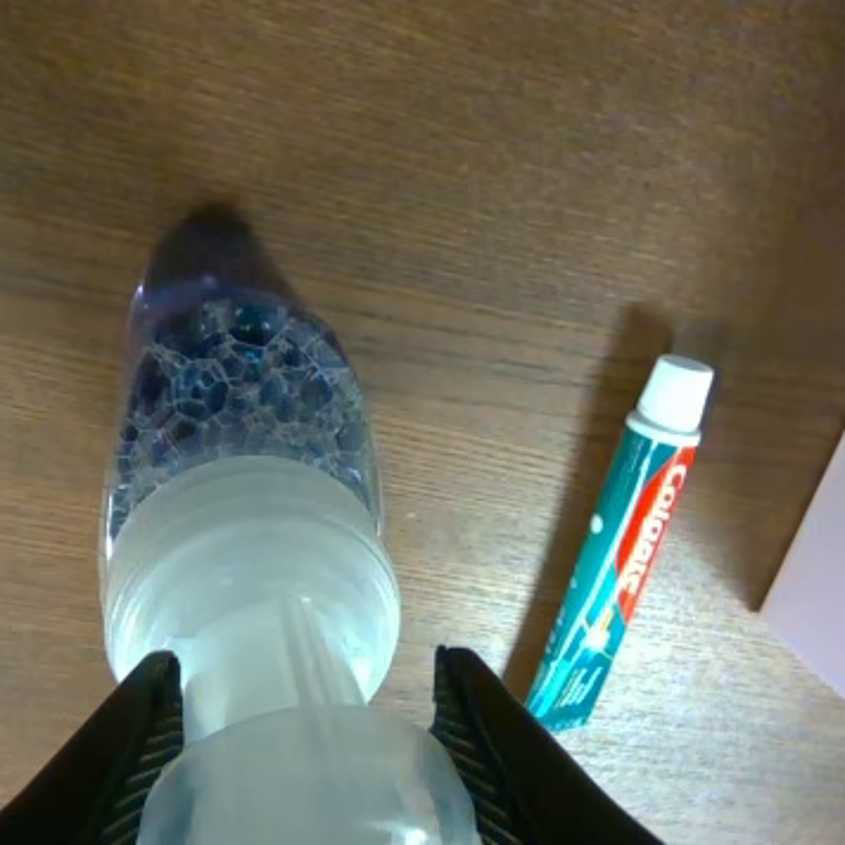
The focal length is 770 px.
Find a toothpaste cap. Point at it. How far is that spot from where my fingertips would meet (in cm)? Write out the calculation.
Where the fingertips would meet: pixel (310, 691), depth ≈ 9.5 cm
Toothpaste cap: pixel (672, 404), depth ≈ 22.7 cm
Ahead = object depth - fingertip depth = 22.7 - 9.5 = 13.2 cm
Right of the fingertips ≈ 10.6 cm
Down from the fingertips ≈ -3.8 cm
Total distance = sqrt(ahead^2 + right^2 + down^2) = sqrt(13.2^2 + 10.6^2 + (-3.8)^2) = 17.4 cm
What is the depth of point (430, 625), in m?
0.264
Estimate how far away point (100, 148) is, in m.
0.196
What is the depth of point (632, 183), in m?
0.218
